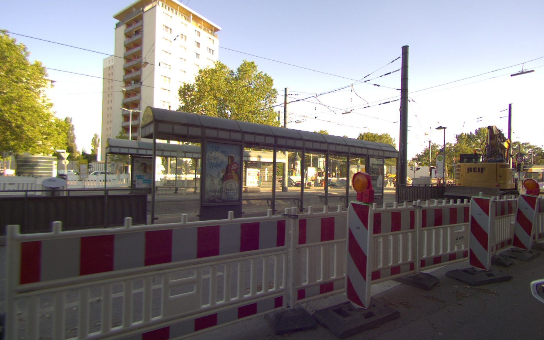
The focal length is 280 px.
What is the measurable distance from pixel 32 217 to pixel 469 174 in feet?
62.5

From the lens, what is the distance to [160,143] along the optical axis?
16.1 meters

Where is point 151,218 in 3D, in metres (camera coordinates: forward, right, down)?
(7.28, -3.21, 1.17)

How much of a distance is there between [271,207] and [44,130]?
131 feet

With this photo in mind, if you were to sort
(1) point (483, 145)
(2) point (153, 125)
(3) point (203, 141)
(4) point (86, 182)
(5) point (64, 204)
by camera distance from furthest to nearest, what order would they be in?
(4) point (86, 182), (1) point (483, 145), (3) point (203, 141), (2) point (153, 125), (5) point (64, 204)

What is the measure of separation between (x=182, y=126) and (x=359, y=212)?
6.10 m

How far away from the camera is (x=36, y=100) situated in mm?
35625

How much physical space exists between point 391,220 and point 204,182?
5655 millimetres

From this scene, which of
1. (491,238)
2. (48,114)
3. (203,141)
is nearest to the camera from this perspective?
(491,238)

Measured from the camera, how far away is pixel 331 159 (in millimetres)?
35865

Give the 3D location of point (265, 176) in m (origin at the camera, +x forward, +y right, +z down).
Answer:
(22.53, -0.73, 0.31)

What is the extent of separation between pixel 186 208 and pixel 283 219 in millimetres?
4966

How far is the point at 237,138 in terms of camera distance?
8781 mm

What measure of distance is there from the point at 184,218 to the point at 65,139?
68314mm

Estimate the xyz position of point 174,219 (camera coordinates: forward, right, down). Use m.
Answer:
(7.84, -2.80, 1.28)

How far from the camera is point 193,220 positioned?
26.0 ft

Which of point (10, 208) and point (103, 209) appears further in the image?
point (103, 209)

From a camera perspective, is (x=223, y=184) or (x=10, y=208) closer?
(x=10, y=208)

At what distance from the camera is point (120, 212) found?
6843mm

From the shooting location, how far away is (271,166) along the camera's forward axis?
31.6 ft

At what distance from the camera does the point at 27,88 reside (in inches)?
1247

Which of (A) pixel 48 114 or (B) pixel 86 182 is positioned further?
(A) pixel 48 114

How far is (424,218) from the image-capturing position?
4090 mm
